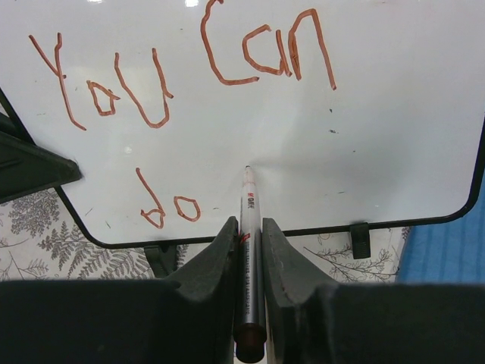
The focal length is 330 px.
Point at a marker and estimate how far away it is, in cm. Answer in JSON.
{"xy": [249, 325], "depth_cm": 9.1}
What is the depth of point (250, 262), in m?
0.114
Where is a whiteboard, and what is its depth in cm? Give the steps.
Pixel: (336, 101)
Opposite edges: (22, 122), (483, 122)
Apparent span = 483 − 22 = 461 px
Real span ≈ 29.4 cm
Distance = focal length × real span ÷ apparent span = 330 × 29.4 ÷ 461 = 21.0 cm
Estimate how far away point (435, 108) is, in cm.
19.0
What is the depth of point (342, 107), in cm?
19.4
